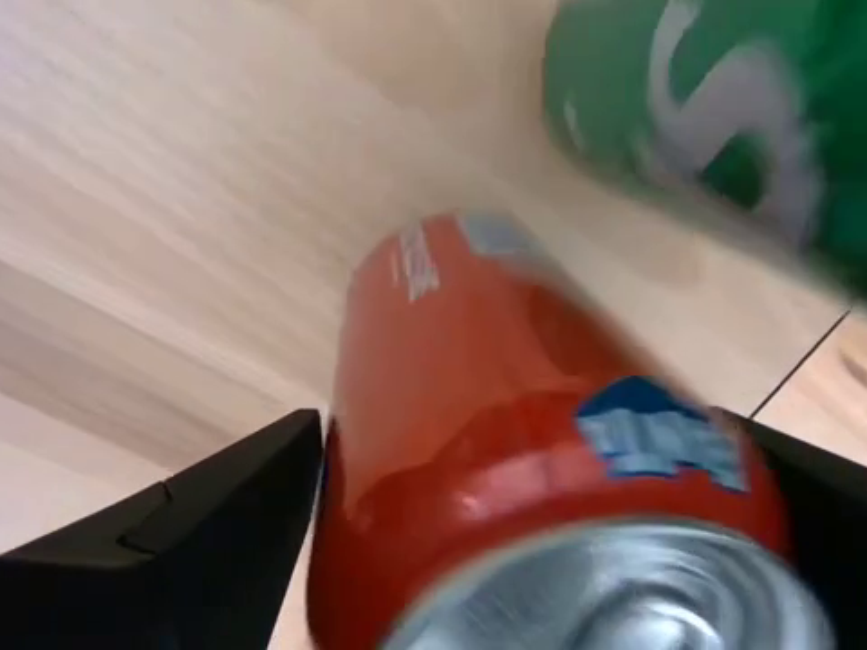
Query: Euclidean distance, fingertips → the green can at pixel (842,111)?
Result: 72 mm
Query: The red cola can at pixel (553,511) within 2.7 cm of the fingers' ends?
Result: no
